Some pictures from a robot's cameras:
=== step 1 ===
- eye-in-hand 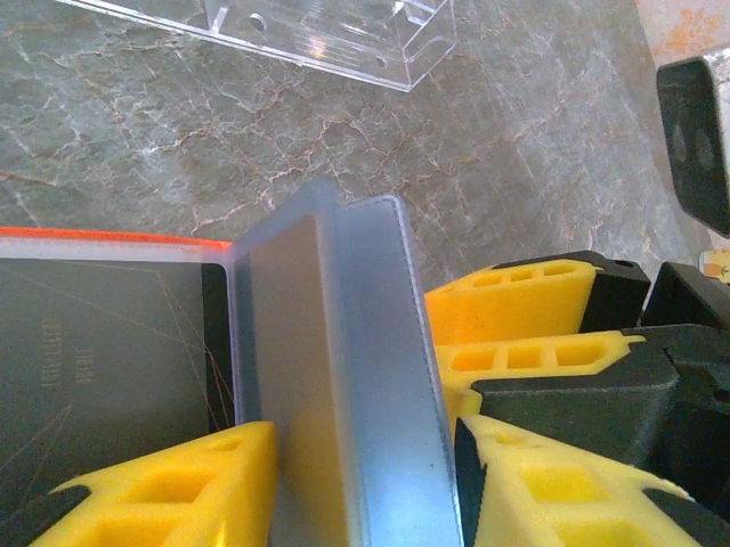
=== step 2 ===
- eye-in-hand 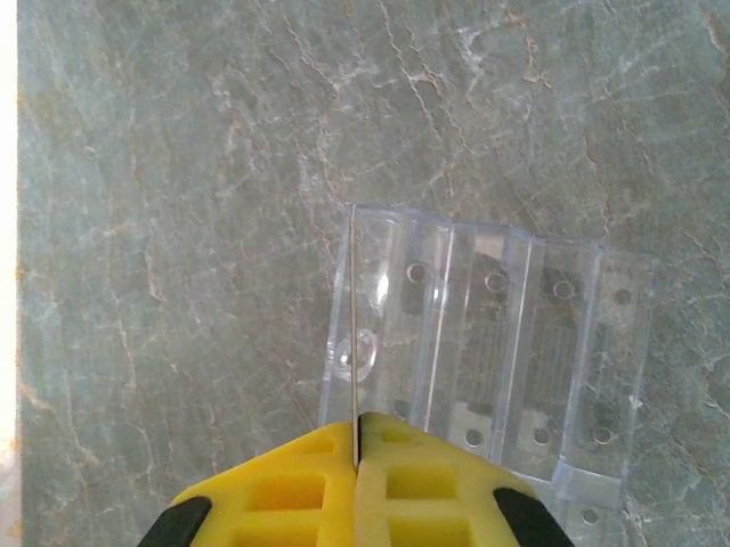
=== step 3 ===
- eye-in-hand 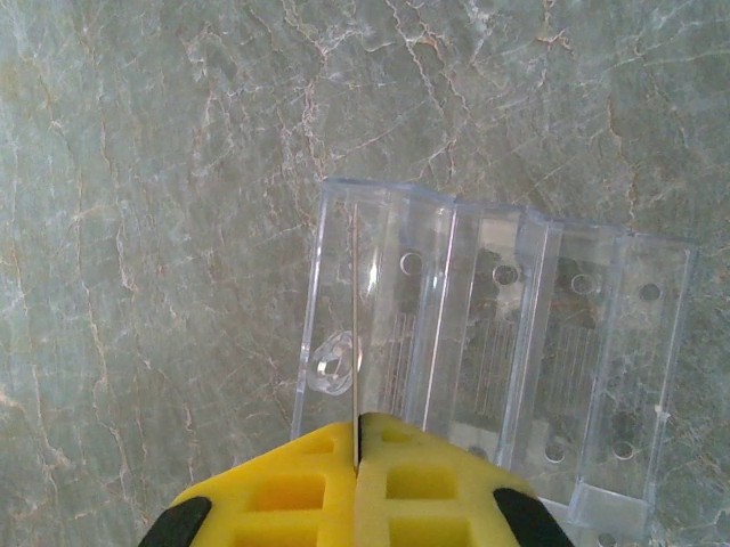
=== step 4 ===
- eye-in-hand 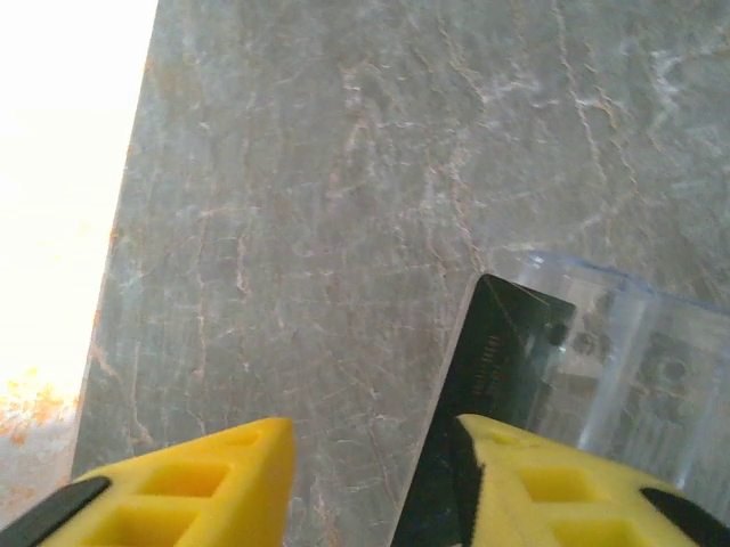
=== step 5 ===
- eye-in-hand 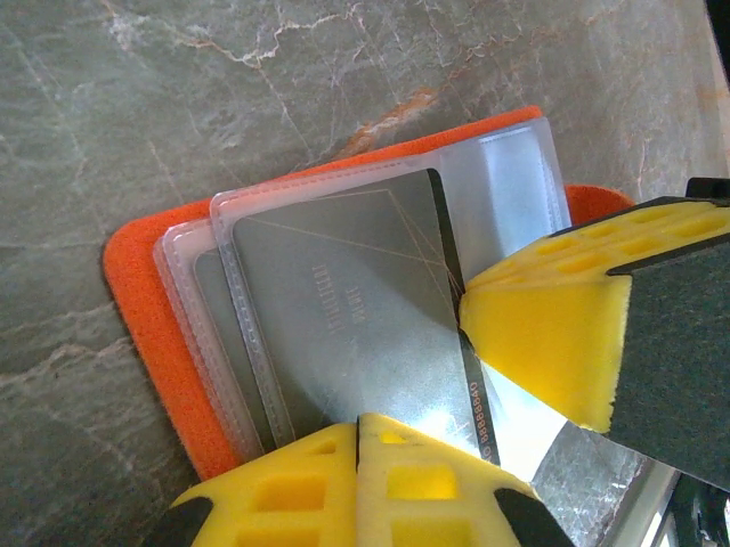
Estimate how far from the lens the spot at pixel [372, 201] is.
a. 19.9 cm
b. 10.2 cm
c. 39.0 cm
b
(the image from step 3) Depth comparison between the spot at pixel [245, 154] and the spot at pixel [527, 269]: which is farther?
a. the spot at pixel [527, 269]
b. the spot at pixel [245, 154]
b
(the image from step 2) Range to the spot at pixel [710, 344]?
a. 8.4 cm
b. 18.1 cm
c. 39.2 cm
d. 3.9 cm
b
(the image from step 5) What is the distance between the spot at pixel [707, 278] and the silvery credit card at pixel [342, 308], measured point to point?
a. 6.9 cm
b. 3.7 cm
a
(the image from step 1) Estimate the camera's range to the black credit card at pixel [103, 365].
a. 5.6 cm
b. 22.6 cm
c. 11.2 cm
c
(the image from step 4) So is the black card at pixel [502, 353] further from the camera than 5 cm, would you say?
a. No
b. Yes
b
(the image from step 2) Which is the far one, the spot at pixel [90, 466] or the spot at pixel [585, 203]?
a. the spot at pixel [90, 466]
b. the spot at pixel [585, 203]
a
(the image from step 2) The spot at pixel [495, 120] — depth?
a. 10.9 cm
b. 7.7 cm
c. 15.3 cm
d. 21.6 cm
d
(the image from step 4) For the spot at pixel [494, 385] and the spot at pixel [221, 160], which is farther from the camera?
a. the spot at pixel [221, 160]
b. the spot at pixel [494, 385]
a
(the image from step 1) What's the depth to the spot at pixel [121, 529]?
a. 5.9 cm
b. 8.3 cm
a
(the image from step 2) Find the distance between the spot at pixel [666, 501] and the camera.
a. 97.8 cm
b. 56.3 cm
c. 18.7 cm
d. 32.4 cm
c
